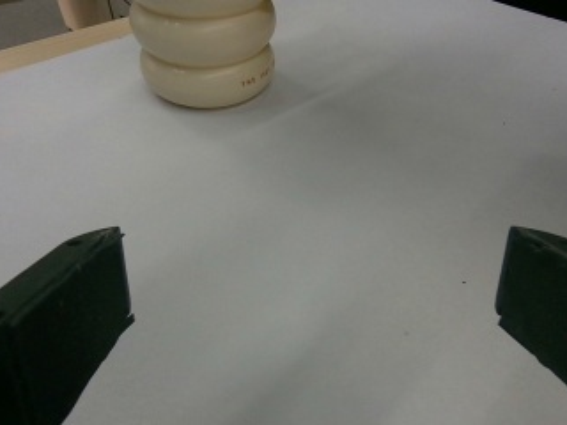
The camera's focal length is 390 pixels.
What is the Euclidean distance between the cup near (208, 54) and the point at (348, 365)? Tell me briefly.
Close to 20 cm.
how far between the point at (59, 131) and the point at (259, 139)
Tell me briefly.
Looks like 14 cm.
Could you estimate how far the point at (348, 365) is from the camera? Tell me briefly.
17 cm.
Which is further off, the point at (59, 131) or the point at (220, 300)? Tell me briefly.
The point at (59, 131) is further away.
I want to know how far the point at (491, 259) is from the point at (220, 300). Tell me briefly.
I get 15 cm.
